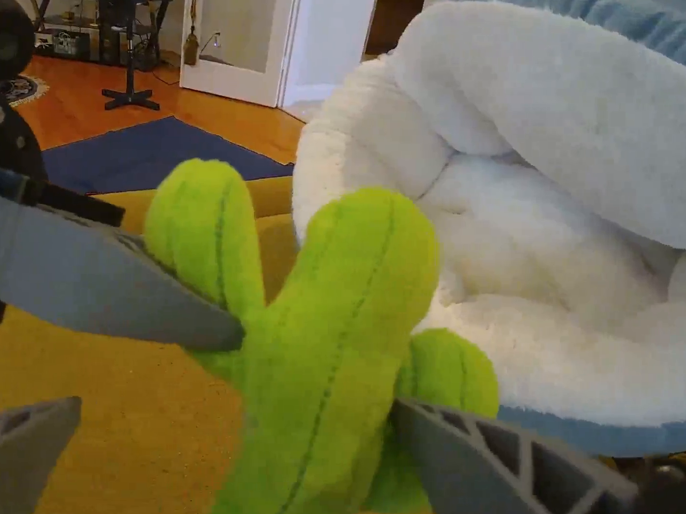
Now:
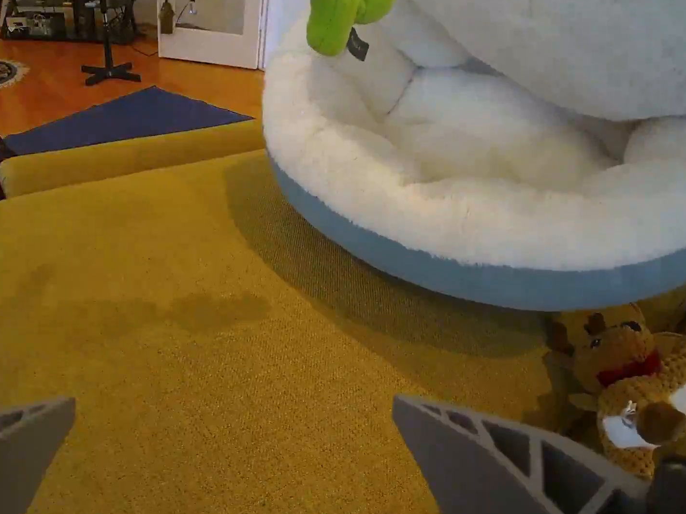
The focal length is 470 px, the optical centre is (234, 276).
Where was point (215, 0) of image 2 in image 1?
[239, 36]
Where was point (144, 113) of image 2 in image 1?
[160, 144]
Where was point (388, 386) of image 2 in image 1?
out of view
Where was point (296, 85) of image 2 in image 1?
[329, 166]
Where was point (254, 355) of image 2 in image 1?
hidden
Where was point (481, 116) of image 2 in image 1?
[520, 215]
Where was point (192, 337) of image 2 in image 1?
[202, 451]
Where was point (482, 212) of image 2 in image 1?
[529, 350]
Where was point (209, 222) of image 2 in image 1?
hidden
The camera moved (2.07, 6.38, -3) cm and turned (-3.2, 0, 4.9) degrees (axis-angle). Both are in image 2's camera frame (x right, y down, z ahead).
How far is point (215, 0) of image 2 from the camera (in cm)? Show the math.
In image 1: (239, 36)
Lens distortion: too large to triangulate
Depth ≈ 331.2 cm
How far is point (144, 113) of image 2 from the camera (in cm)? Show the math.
In image 1: (160, 144)
Lens distortion: small
Without the rotation = (160, 144) rotated by (3.2, 0, -4.9) degrees = (146, 122)
Disparity in y = 122 - 113 = 9 px, too small to triangulate
Depth ≈ 257.3 cm
